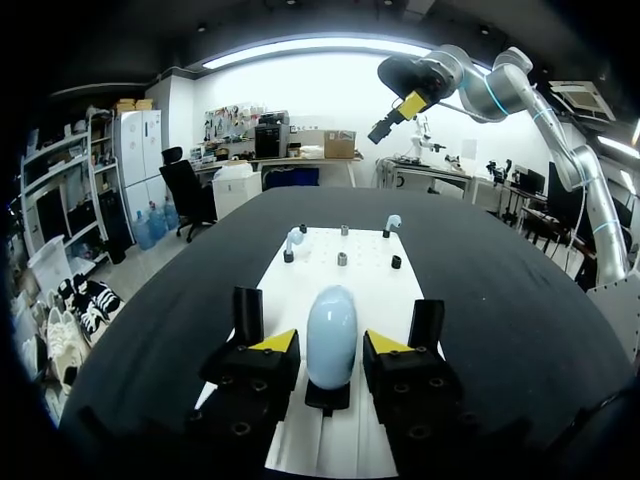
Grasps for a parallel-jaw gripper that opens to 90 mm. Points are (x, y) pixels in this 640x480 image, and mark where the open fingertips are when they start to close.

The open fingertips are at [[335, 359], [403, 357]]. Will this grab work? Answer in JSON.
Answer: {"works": false, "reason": "finger_hits_object"}

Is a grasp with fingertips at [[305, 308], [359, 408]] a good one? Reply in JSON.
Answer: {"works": true}

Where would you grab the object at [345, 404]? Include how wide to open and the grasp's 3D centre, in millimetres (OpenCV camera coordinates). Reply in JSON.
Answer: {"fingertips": [[289, 353], [375, 359]], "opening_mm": 47, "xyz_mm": [-1, 56, 103]}

